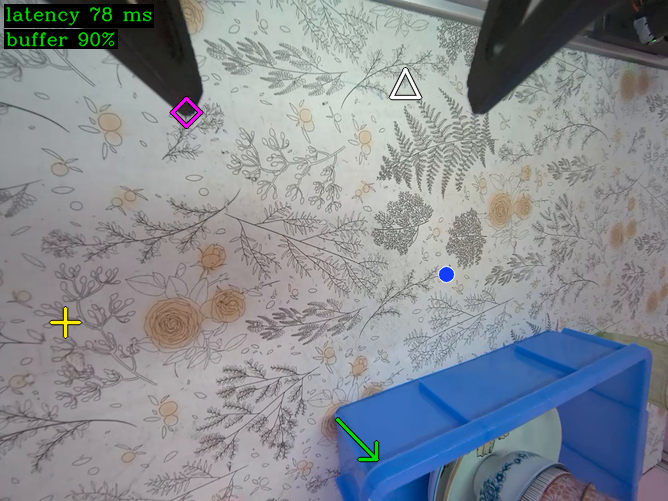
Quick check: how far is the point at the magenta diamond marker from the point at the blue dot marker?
Looks like 293 mm.
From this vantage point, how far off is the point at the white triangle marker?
About 274 mm.
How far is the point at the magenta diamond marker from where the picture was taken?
Roughly 91 mm.
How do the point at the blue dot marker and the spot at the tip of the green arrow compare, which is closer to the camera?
The spot at the tip of the green arrow is the nearer one.
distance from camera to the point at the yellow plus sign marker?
194 mm from the camera.
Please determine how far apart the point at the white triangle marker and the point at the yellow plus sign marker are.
Close to 330 mm.
